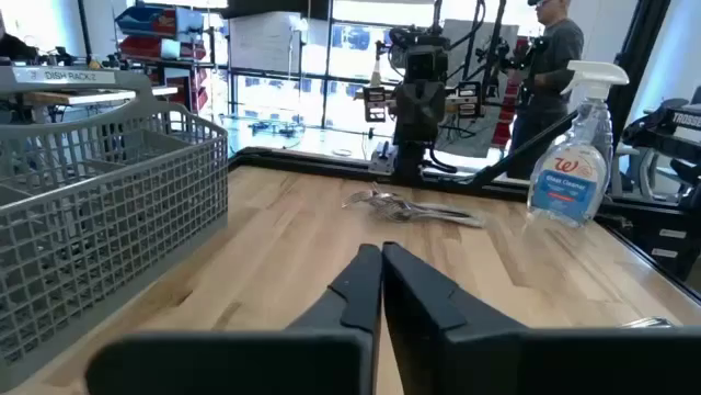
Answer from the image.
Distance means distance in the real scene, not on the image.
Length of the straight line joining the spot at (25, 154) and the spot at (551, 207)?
~0.80m
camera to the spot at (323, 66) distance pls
~3.78m
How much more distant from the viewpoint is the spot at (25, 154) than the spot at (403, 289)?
~0.26m
